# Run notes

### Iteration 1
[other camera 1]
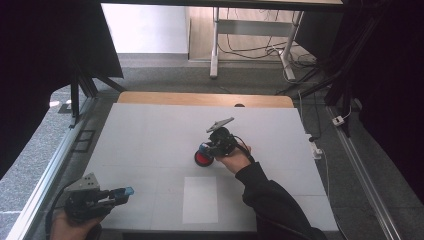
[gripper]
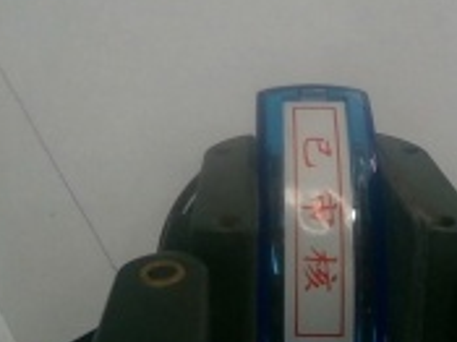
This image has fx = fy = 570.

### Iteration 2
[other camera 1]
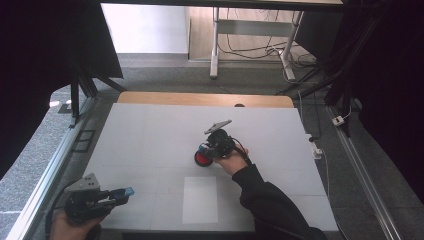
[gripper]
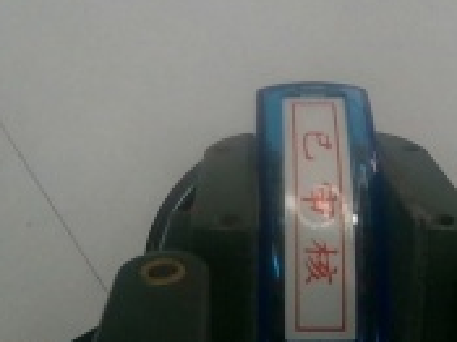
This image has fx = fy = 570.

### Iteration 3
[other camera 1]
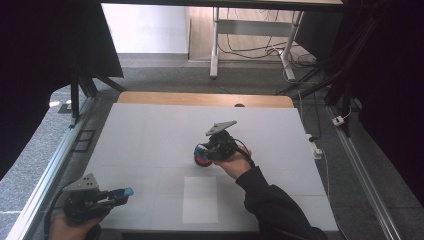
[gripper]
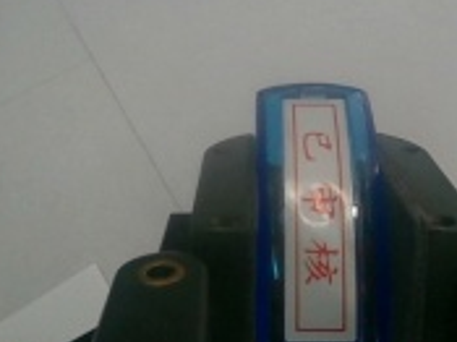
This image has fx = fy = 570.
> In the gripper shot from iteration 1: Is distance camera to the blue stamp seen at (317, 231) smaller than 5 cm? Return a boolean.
false
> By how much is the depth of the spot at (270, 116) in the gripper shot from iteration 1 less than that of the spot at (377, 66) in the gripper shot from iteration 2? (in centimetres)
6.8 cm
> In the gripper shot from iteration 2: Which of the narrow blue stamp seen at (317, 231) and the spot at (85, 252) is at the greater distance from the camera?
the spot at (85, 252)
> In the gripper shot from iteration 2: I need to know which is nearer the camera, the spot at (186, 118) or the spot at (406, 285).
the spot at (406, 285)
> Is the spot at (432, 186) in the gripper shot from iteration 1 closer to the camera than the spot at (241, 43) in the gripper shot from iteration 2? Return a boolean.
true
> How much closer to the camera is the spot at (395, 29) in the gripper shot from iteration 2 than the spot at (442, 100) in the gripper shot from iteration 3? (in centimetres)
3.7 cm
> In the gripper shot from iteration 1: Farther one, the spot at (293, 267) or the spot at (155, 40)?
the spot at (155, 40)
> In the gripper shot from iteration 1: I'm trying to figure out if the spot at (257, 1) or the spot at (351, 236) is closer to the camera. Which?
the spot at (351, 236)
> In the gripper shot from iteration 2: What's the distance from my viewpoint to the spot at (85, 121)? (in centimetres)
about 17.2 cm
